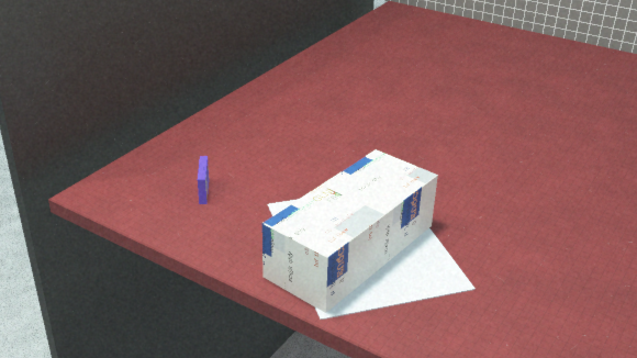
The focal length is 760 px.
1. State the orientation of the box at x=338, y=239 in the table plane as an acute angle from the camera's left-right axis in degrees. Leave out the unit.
51
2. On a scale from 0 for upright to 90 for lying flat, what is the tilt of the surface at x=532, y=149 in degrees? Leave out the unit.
90
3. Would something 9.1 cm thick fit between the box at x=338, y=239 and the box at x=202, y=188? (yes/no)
Yes
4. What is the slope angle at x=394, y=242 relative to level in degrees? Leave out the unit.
90
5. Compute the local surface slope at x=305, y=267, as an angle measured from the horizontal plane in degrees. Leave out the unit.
90
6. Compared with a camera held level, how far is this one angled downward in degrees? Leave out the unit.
32
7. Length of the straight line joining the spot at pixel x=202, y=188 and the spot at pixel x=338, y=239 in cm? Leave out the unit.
29.4
